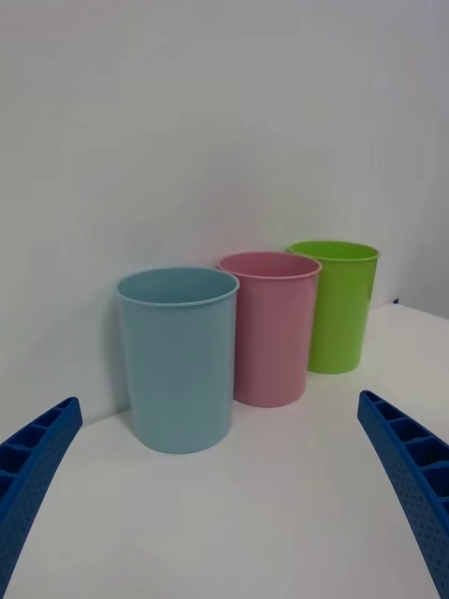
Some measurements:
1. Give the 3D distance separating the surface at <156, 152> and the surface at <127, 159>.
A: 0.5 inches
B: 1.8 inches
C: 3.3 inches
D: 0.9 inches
B: 1.8 inches
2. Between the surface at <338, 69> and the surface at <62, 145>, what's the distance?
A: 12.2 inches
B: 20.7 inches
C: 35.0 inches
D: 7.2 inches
B: 20.7 inches
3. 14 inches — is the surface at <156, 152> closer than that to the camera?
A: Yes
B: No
B: No
